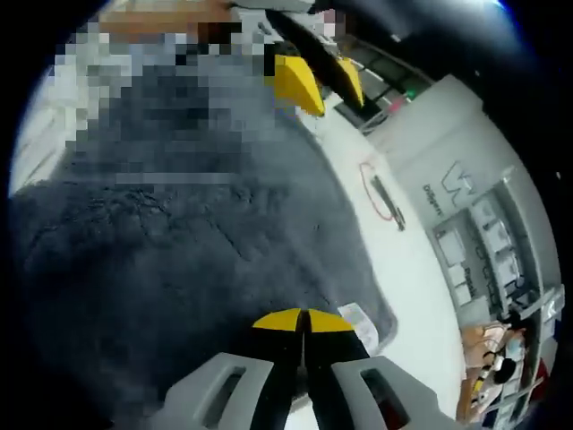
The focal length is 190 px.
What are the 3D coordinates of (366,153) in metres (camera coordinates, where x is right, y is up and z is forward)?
(0.278, 0.283, 0.695)

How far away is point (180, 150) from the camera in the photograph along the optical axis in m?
0.121

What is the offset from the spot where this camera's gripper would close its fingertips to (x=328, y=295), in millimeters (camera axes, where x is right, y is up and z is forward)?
(14, -4, 20)

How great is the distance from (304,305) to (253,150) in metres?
0.154

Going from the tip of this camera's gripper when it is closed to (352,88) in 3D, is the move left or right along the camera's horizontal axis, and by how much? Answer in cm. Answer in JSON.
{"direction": "right", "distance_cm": 3.5}

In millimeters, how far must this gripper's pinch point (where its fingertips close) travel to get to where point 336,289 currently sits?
38

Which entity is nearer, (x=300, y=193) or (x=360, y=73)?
(x=300, y=193)

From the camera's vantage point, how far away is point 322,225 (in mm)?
195

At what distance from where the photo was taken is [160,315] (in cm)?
6.6

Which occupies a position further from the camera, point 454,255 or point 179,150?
point 454,255

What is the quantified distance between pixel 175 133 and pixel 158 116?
31mm

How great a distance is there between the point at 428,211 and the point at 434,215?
95 millimetres

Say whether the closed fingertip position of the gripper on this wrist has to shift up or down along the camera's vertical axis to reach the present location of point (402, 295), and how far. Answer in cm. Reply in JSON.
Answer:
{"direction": "down", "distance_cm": 6.3}

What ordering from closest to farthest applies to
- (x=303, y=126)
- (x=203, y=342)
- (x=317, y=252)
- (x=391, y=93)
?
(x=203, y=342)
(x=317, y=252)
(x=303, y=126)
(x=391, y=93)

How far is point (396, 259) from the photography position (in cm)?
31.6

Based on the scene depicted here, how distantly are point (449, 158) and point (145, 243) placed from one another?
8.660 feet

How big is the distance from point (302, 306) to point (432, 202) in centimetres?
242.7

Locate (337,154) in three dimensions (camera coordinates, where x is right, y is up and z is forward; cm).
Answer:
(8.6, 15.1, 38.9)

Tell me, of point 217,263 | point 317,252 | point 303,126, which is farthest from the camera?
point 303,126

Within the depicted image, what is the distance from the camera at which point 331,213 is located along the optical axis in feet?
0.724

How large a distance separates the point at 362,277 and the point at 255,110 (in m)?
0.267

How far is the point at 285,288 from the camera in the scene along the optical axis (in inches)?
4.92

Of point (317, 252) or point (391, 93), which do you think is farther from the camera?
point (391, 93)

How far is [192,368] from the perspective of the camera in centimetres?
6.1

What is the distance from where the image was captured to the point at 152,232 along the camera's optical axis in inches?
3.26

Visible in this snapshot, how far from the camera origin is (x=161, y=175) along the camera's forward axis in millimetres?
101

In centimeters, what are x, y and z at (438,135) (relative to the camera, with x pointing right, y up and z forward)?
(176.7, 110.8, 170.8)
